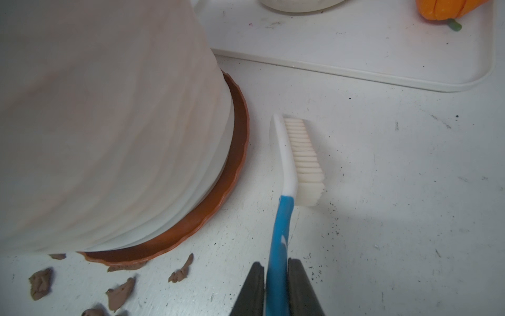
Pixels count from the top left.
The Euclidean distance from the gripper fingertips to the ceramic pot at <109, 123> is 3.9 inches.
The left/right displacement of the brush at <285, 153> relative to the tool tip is 0.6 inches to the right.
The tool-frame vertical offset from the gripper line to the brush at <285, 153> comes out to 1.2 inches up.
Along where the gripper points, the separation between its tips and the brush at <285, 153> is 2.6 inches.
